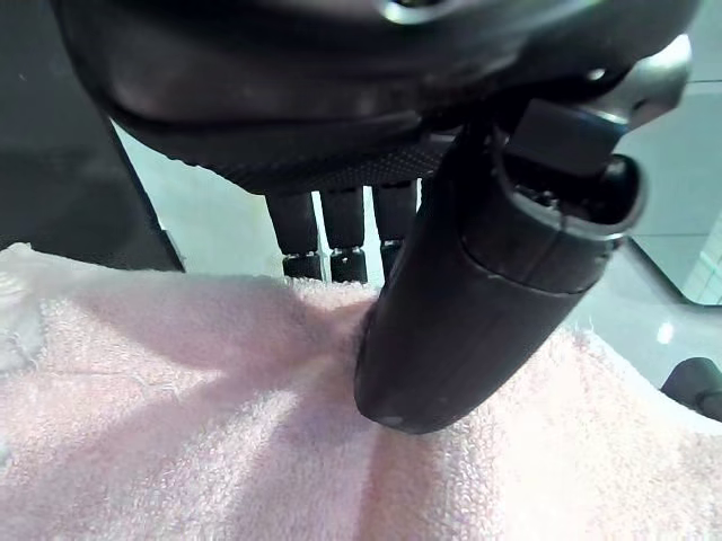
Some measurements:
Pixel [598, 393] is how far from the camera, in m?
0.094

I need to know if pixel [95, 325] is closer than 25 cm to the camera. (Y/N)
Y

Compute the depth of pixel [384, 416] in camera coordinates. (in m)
0.073

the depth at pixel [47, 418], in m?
0.086

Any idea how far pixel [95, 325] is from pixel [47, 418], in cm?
2.7

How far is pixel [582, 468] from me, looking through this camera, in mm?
83

